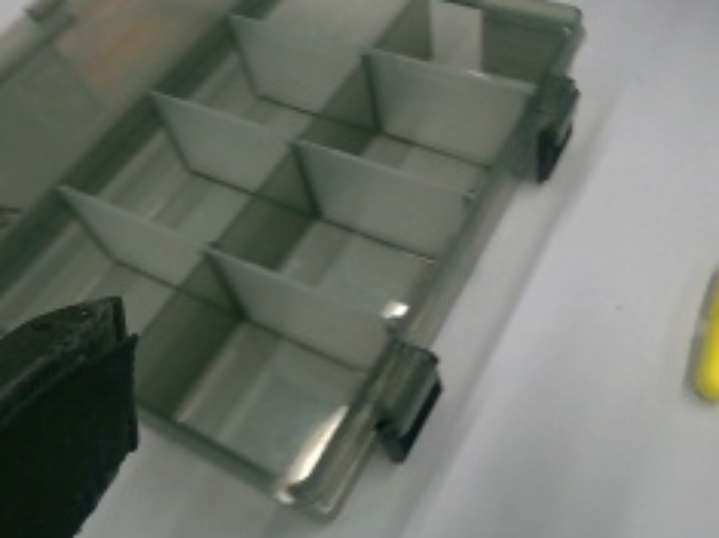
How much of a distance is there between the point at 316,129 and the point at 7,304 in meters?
0.115

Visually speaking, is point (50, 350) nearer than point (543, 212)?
Yes

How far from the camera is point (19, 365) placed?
0.227ft

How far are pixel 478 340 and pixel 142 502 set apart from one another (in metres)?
0.116

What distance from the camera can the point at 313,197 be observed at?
24.2 cm

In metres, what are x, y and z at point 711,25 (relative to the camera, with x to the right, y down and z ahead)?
(0.157, -0.109, 0.288)

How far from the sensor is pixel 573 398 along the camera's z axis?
202 mm

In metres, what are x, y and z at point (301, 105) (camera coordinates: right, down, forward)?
(-0.024, -0.070, 0.287)

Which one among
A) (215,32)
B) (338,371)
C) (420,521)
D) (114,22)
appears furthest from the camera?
(114,22)

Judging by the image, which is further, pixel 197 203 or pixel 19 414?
pixel 197 203

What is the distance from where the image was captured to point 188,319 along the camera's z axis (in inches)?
7.99

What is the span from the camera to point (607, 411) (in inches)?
7.80

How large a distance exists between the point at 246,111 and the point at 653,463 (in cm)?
21.2

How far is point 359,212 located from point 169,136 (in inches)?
3.25

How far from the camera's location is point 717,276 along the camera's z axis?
21.8 centimetres

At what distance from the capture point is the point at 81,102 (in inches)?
12.29

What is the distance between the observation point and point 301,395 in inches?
8.40

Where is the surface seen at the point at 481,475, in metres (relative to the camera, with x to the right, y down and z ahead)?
(0.036, 0.061, 0.193)

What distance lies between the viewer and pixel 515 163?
8.78 inches

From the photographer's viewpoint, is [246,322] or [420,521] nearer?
[420,521]

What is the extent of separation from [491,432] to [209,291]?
0.316ft

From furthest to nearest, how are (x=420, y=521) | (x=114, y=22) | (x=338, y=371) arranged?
(x=114, y=22) > (x=338, y=371) > (x=420, y=521)

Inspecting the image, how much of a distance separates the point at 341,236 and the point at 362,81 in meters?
0.058
